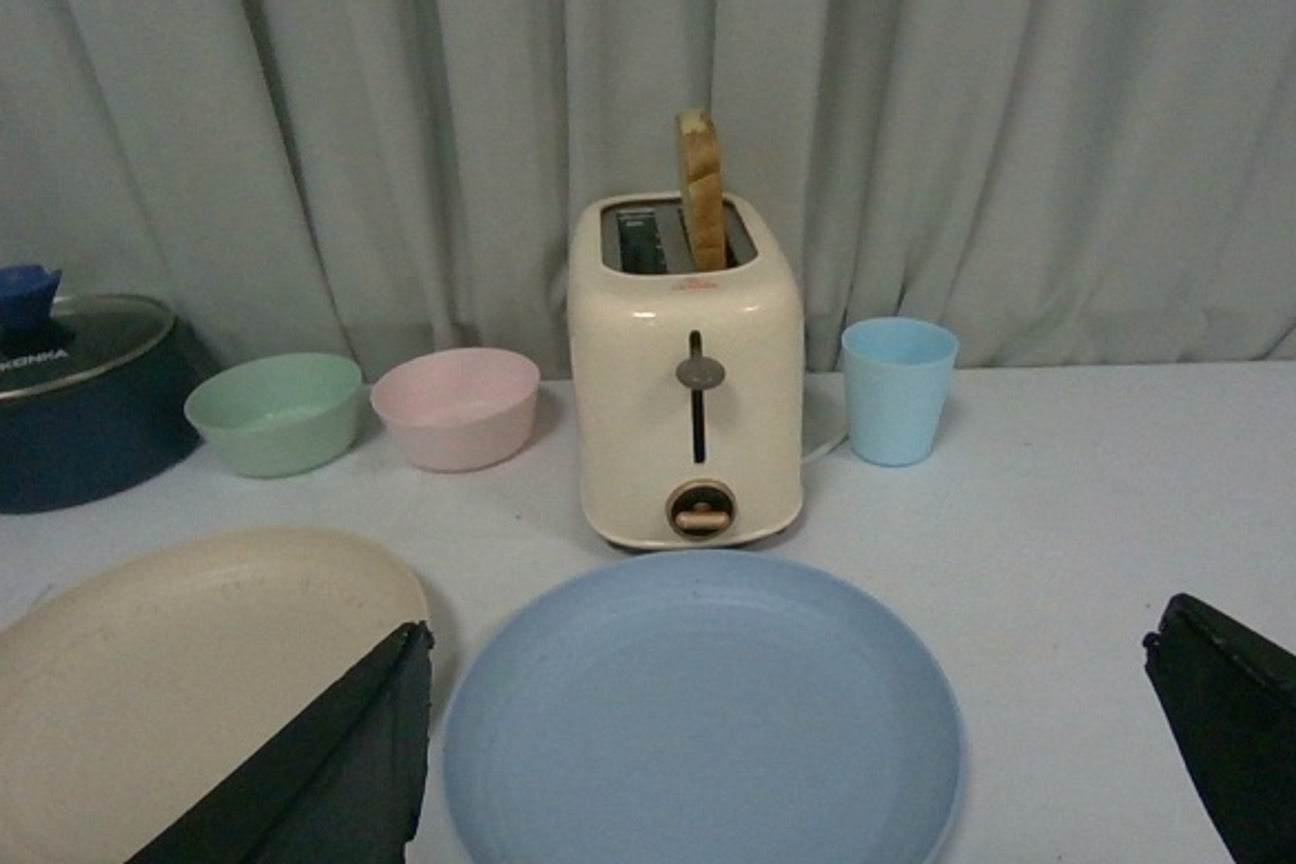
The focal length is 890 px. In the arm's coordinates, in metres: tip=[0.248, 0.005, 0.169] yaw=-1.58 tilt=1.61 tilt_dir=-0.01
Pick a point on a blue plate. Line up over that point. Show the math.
Blue plate: pixel (705, 754)
Where the gripper would land: below the picture
Gap right in the picture ≈ -0.006 m
Gap up in the picture ≈ 0.201 m
Picture right, in the arm's axes = (cos(yaw), sin(yaw)) = (cos(-1.58), sin(-1.58)) = (-0.009, -1.000)
Picture up, in the arm's axes = (-sin(yaw), cos(yaw)) = (1.000, -0.009)
Move = gap right × picture right + gap up × picture up = -0.006 × (-0.009, -1.000) + 0.201 × (1.000, -0.009) = (0.201, 0.004) m
Goal = tip + move = (0.248, 0.005) + (0.201, 0.004) = (0.449, 0.009) m
Length of the move = √(0.201² + 0.004²) = 0.201 m
Lined up before moving (within 0.02 m)? 0.201 ≥ 0.02, so no
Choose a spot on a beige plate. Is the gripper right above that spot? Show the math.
Beige plate: pixel (176, 696)
Where the gripper would land: below the picture
Gap right in the picture ≈ -0.266 m
Gap up in the picture ≈ 0.242 m
Picture right, in the arm's axes = (cos(yaw), sin(yaw)) = (cos(-1.58), sin(-1.58)) = (-0.009, -1.000)
Picture up, in the arm's axes = (-sin(yaw), cos(yaw)) = (1.000, -0.009)
Move = gap right × picture right + gap up × picture up = -0.266 × (-0.009, -1.000) + 0.242 × (1.000, -0.009) = (0.244, 0.264) m
Goal = tip + move = (0.248, 0.005) + (0.244, 0.264) = (0.492, 0.269) m
Length of the move = √(0.244² + 0.264²) = 0.359 m
Lined up (within 0.02 m)? 0.359 ≥ 0.02, so no
